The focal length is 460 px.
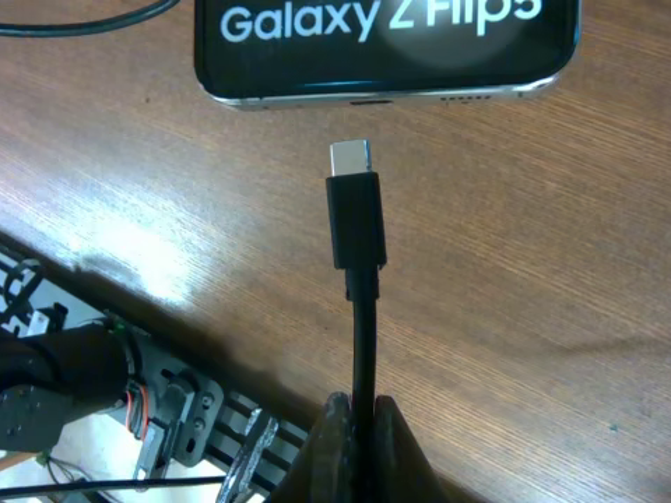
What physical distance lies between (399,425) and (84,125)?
16.15 inches

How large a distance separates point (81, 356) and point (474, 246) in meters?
0.26

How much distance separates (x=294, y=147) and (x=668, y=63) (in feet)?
0.78

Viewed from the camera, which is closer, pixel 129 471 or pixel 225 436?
pixel 225 436

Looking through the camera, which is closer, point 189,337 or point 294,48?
point 294,48

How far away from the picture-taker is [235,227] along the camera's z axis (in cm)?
34.5

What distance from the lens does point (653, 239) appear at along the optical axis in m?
0.25

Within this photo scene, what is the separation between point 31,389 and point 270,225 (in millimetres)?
169

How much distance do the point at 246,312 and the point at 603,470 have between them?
10.07 inches

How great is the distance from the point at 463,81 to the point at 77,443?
0.43 meters

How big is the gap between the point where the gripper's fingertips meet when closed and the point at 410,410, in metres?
0.22

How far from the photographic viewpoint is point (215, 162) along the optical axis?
1.151 ft

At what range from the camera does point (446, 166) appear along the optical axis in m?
0.29

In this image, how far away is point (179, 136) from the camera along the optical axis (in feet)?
1.19

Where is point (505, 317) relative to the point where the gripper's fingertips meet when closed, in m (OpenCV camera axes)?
(0.100, 0.007, 0.185)

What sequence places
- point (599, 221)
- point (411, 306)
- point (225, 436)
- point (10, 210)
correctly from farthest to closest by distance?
point (10, 210), point (225, 436), point (411, 306), point (599, 221)

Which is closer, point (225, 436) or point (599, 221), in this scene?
point (599, 221)

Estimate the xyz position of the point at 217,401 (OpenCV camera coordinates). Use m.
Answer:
(-0.080, 0.103, 0.317)

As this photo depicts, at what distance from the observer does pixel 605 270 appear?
0.849ft

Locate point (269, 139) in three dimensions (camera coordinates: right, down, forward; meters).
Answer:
(-0.048, -0.082, 0.335)

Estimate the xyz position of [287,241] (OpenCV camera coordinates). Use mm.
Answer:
(-34, -8, 331)

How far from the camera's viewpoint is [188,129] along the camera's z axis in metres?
0.36

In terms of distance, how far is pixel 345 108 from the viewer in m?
0.32

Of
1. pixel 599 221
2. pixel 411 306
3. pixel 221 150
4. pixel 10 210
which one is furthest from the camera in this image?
pixel 10 210

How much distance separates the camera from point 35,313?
36.4 cm

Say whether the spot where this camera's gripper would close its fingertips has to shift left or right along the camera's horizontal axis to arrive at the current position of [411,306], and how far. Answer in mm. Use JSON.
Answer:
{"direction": "right", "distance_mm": 44}

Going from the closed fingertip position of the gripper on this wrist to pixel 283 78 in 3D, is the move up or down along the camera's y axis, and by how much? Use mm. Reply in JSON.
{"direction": "up", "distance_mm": 65}
